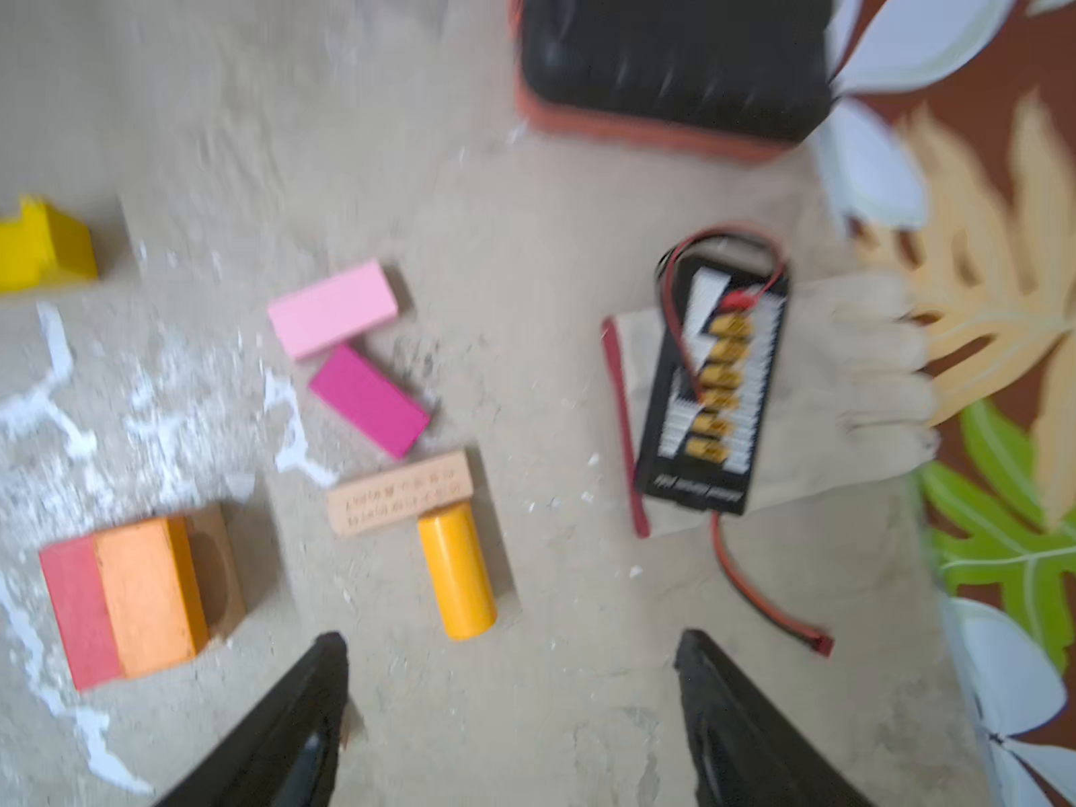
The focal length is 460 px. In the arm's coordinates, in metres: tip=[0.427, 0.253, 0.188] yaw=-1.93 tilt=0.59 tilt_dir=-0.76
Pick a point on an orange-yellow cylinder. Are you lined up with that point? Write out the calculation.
Orange-yellow cylinder: at (447, 528)
Spot straight below the gripper: (436, 526)
Error right in the image ≈ 0.006 m
Error up in the image ≈ -0.001 m
Image right, in the arm's axes = (cos(yaw), sin(yaw)) = (cos(-1.93), sin(-1.93)) = (-0.352, -0.936)
Image up, in the arm's axes = (-sin(yaw), cos(yaw)) = (0.936, -0.352)
Move = error right * image right + error up * image up = 0.006 * (-0.352, -0.936) + (-0.001) * (0.936, -0.352) = (-0.003, -0.005) m
New position = tip + move = (0.427, 0.253) + (-0.003, -0.005) = (0.424, 0.248) m
Distance to move = sqrt((-0.003)^2 + (-0.005)^2) = 0.006 m
Lined up (within 0.02 m)? 0.006 < 0.02, so yes
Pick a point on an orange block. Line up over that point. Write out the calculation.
Orange block: at (142, 553)
Spot straight below the gripper: (436, 526)
Error right in the image ≈ -0.122 m
Error up in the image ≈ -0.002 m
Image right, in the arm's axes = (cos(yaw), sin(yaw)) = (cos(-1.93), sin(-1.93)) = (-0.352, -0.936)
Image up, in the arm's axes = (-sin(yaw), cos(yaw)) = (0.936, -0.352)
Move = error right * image right + error up * image up = -0.122 * (-0.352, -0.936) + (-0.002) * (0.936, -0.352) = (0.041, 0.115) m
New position = tip + move = (0.427, 0.253) + (0.041, 0.115) = (0.468, 0.368) m
Distance to move = sqrt(0.041^2 + 0.115^2) = 0.122 m
Already lined up (within 0.02 m)? 0.122 >= 0.02, so no
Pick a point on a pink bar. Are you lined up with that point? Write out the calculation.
Pink bar: at (348, 385)
Spot straight below the gripper: (436, 526)
Error right in the image ≈ -0.045 m
Error up in the image ≈ 0.068 m
Image right, in the arm's axes = (cos(yaw), sin(yaw)) = (cos(-1.93), sin(-1.93)) = (-0.352, -0.936)
Image up, in the arm's axes = (-sin(yaw), cos(yaw)) = (0.936, -0.352)
Move = error right * image right + error up * image up = -0.045 * (-0.352, -0.936) + 0.068 * (0.936, -0.352) = (0.079, 0.018) m
New position = tip + move = (0.427, 0.253) + (0.079, 0.018) = (0.506, 0.271) m
Distance to move = sqrt(0.079^2 + 0.018^2) = 0.081 m
Lined up (within 0.02 m)? 0.081 >= 0.02, so no
